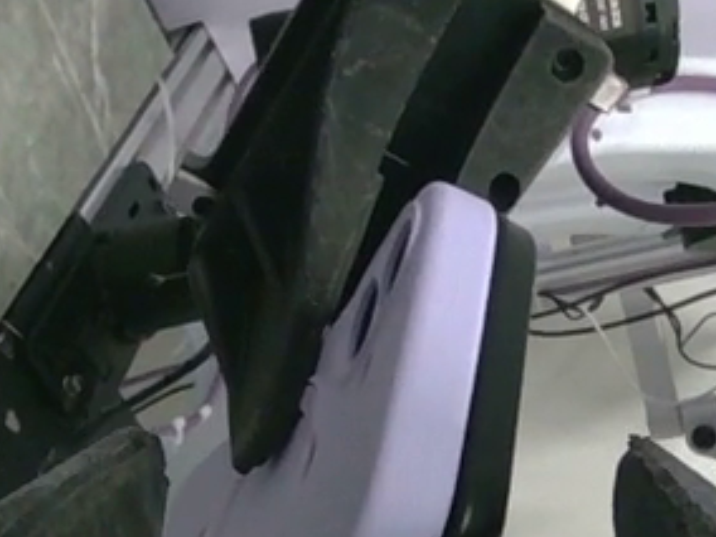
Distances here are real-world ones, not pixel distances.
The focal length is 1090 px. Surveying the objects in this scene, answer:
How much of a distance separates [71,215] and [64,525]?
566 millimetres

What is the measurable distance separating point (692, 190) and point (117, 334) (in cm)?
34.0

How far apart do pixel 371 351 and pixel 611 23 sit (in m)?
0.194

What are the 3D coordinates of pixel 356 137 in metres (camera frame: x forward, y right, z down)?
(0.237, 0.000, -0.028)

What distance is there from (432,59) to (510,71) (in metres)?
0.019

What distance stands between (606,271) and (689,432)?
17.1cm

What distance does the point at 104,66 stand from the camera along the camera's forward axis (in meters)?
0.732

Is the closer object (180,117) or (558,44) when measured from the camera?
(558,44)

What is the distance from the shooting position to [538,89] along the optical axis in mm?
248

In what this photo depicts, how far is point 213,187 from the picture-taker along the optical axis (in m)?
0.283

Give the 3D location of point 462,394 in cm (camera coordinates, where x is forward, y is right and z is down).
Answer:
(16.3, 1.6, 1.9)

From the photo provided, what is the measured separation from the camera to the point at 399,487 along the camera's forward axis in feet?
0.519

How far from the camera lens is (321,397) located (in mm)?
203

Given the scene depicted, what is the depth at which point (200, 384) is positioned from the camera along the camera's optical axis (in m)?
0.715

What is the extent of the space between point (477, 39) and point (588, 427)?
1.071 metres

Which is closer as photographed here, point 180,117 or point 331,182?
point 331,182

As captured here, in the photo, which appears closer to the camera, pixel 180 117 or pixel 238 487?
pixel 238 487

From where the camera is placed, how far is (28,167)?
0.629 meters

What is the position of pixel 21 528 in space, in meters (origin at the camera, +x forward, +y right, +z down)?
(0.104, -0.032, 0.025)

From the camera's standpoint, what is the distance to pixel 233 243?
10.14 inches

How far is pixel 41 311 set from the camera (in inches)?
23.53
